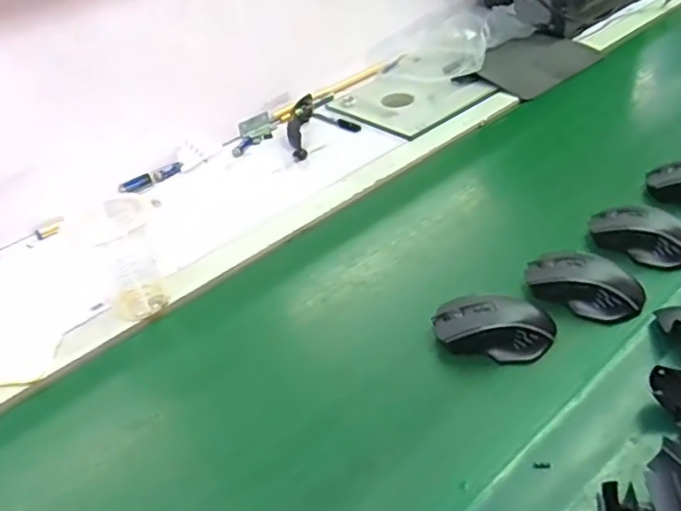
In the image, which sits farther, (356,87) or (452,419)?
(356,87)

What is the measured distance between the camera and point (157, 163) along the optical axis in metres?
0.959

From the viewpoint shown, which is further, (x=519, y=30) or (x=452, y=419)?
(x=519, y=30)

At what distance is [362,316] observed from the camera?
2.276ft

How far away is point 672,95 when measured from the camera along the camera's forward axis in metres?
1.404

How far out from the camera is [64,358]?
2.202 feet

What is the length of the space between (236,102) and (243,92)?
21 mm

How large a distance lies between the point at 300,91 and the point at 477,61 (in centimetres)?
31.1

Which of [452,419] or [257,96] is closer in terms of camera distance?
[452,419]

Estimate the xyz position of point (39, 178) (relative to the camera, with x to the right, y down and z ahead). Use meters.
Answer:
(-0.425, -0.109, 0.882)

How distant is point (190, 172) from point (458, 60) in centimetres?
51.3

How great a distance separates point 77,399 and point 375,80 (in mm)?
788

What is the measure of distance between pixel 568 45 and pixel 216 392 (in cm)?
90.5

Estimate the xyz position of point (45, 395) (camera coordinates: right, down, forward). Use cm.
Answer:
(-31.6, 15.0, 67.0)

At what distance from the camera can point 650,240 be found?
68.4 centimetres

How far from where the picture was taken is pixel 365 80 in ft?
3.882

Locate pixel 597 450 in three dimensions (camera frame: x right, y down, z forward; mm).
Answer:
(212, 161, 515)

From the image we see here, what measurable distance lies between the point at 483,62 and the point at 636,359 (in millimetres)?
667

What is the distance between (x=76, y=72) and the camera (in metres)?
0.845

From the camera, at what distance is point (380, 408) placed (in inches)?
24.04

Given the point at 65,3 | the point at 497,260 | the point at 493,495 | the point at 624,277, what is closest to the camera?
the point at 493,495

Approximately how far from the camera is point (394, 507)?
51.8 cm

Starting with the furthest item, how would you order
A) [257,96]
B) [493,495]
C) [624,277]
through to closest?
1. [257,96]
2. [624,277]
3. [493,495]
